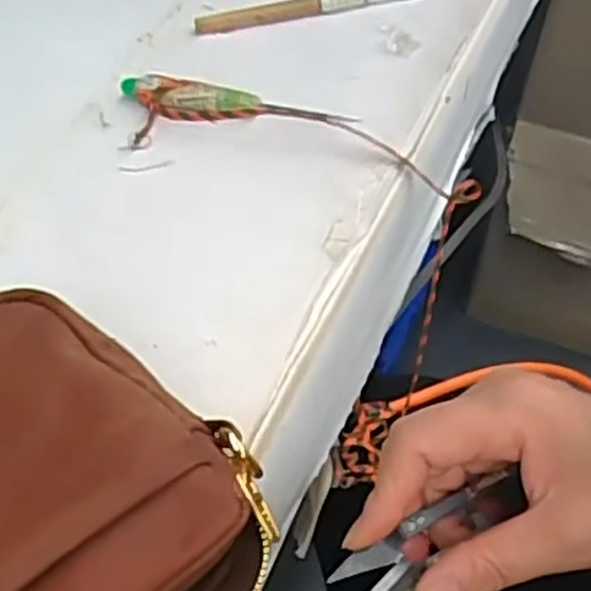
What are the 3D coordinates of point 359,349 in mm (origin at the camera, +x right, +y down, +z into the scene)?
(31, 27, 403)

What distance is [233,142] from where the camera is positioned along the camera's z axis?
40.5 centimetres

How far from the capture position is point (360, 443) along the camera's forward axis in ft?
1.621

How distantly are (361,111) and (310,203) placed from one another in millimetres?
64

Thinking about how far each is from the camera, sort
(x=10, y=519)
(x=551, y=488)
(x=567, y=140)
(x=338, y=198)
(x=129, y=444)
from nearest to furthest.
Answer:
1. (x=10, y=519)
2. (x=129, y=444)
3. (x=551, y=488)
4. (x=338, y=198)
5. (x=567, y=140)

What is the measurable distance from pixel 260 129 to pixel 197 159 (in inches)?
1.28

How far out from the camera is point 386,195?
0.385 metres

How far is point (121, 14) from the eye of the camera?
1.727 feet

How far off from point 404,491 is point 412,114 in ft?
0.711

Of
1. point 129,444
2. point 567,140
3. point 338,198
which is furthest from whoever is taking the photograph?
point 567,140

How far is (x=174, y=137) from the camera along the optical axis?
1.352 ft

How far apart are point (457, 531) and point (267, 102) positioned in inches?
8.93

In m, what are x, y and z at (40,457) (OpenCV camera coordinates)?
(-0.068, 0.044, 0.225)

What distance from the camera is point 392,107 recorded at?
0.425 metres

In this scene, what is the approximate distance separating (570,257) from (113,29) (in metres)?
0.726

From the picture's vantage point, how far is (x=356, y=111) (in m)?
0.416

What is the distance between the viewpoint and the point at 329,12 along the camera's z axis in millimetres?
476

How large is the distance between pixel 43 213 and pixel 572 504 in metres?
0.259

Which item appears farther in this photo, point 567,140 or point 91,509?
point 567,140

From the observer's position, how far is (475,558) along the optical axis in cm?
27.1

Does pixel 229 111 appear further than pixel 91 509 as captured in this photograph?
Yes

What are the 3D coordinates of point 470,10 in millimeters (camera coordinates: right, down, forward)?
(97, -154, 476)

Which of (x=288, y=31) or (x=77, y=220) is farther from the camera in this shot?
(x=288, y=31)
